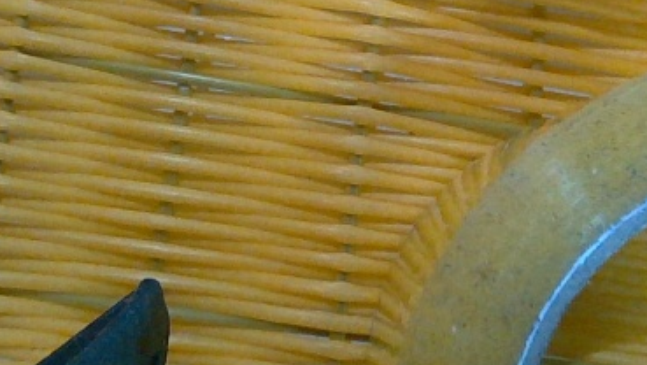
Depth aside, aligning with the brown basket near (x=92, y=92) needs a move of 6 centimeters left and 1 centimeter up.
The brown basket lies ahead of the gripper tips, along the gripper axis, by 5 centimeters.
